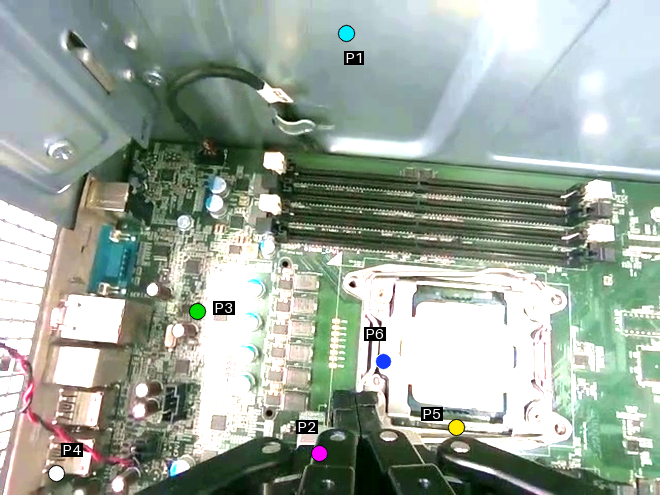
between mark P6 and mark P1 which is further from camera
Mark P6.
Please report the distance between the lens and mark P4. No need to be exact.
16 cm.
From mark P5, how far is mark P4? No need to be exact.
16 cm.
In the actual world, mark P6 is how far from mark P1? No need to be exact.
13 cm.
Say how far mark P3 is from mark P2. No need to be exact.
10 cm.
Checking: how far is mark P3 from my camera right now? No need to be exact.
19 cm.
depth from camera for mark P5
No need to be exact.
17 cm.
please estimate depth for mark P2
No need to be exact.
10 cm.
